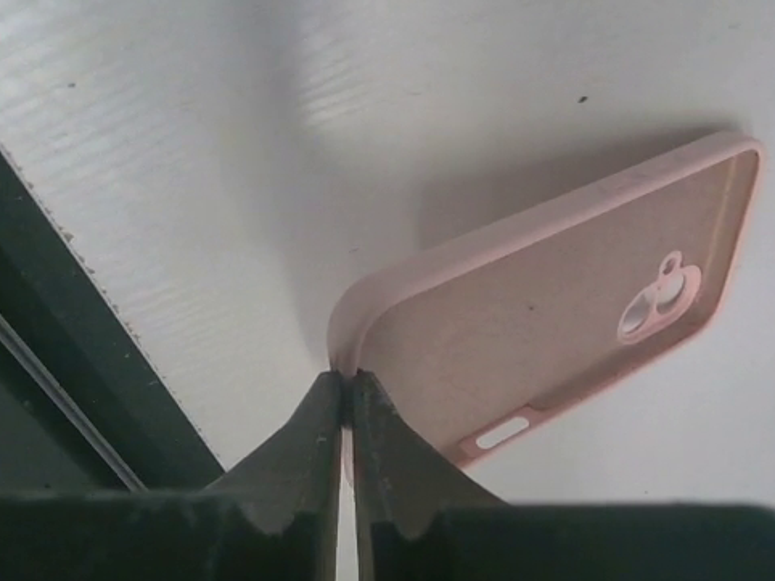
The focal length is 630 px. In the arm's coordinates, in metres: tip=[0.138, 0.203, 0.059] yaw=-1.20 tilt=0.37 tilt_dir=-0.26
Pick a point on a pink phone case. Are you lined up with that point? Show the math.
Pink phone case: pixel (515, 319)
Spot straight below the gripper: (310, 284)
Gap right in the image ≈ 0.054 m
Gap up in the image ≈ -0.003 m
Image right, in the arm's axes = (cos(yaw), sin(yaw)) = (cos(-1.20), sin(-1.20)) = (0.362, -0.932)
Image up, in the arm's axes = (-sin(yaw), cos(yaw)) = (0.932, 0.362)
Move = gap right · image right + gap up · image up = 0.054 · (0.362, -0.932) + (-0.003) · (0.932, 0.362) = (0.017, -0.051) m
Goal = tip + move = (0.138, 0.203) + (0.017, -0.051) = (0.155, 0.152) m
Length of the move = √(0.017² + (-0.051)²) = 0.054 m
Lined up (within 0.02 m)? 0.054 ≥ 0.02, so no
